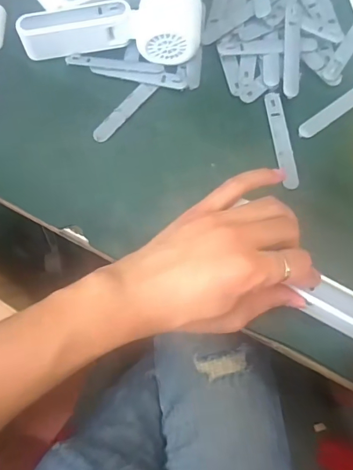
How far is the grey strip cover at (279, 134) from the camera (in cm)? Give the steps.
Opposite edges: (270, 91), (292, 189)
Real size: about 9.3 cm
Size in the image = sqrt((292 - 270)^2 + (189 - 91)^2) = 100 px
Focal length: about 430 px
Distance from the camera = focal length * real size / size in the image = 430 * 9.3 / 100 = 40.0 cm
